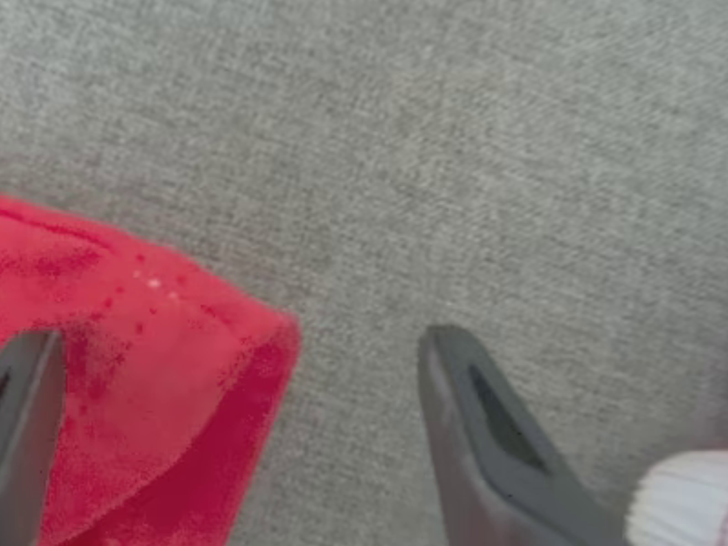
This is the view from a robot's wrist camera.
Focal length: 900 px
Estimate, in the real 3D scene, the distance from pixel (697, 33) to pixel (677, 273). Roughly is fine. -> 4 centimeters
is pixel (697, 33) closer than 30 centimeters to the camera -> Yes
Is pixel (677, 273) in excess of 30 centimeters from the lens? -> No
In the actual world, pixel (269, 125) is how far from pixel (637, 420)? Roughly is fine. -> 7 centimeters
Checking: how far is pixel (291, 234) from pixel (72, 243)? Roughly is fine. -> 3 centimeters
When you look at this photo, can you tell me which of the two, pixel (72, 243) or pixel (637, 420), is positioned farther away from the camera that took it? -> Pixel (637, 420)
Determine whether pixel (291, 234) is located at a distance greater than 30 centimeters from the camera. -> No
